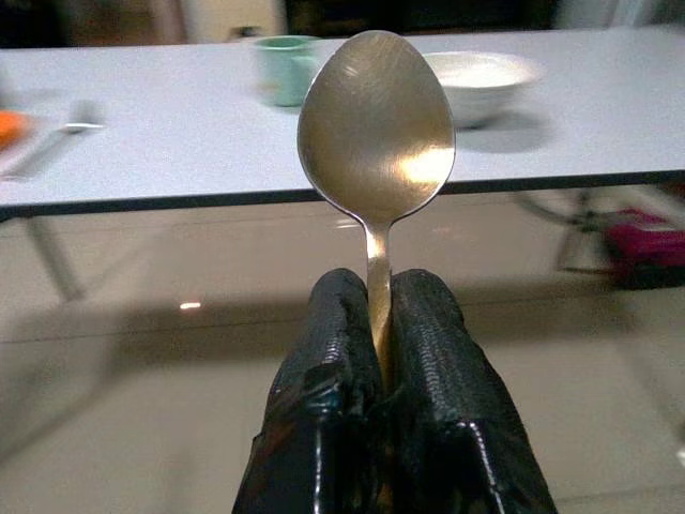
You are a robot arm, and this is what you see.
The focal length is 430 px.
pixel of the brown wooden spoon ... No brown wooden spoon visible
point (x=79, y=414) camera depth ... 91.8 cm
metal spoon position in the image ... (x=376, y=139)
